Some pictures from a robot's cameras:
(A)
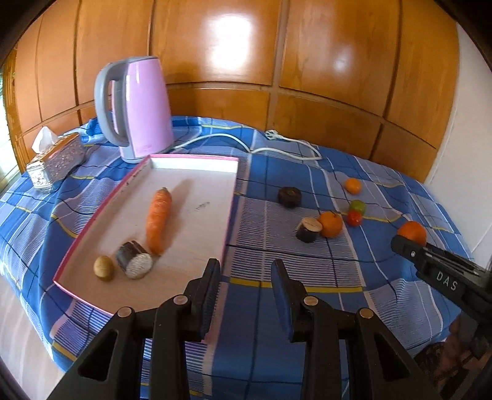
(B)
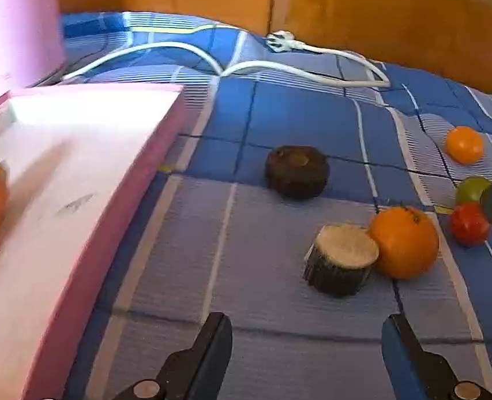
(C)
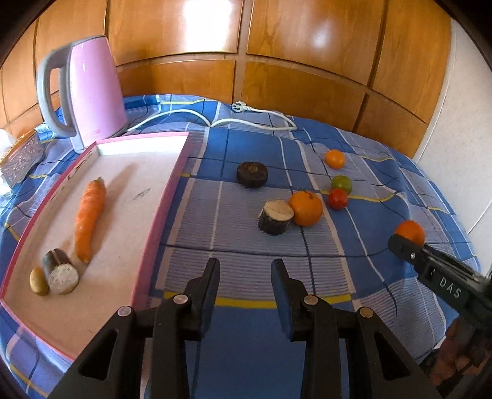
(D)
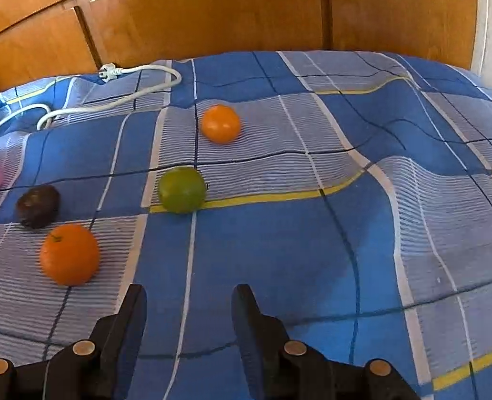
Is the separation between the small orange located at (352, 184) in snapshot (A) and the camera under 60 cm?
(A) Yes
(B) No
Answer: (A) Yes
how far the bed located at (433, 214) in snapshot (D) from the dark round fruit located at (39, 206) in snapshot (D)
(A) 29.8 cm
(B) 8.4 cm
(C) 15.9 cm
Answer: (A) 29.8 cm
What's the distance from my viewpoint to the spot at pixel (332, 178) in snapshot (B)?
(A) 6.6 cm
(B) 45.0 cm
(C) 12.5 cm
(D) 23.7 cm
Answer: (D) 23.7 cm
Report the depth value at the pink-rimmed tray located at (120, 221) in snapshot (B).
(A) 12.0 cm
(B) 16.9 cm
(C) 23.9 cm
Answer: (B) 16.9 cm
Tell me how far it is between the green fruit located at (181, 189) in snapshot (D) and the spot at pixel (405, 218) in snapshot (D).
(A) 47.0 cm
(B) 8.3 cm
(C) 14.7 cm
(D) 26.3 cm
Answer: (C) 14.7 cm
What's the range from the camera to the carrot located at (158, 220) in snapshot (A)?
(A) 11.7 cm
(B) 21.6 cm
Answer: (B) 21.6 cm
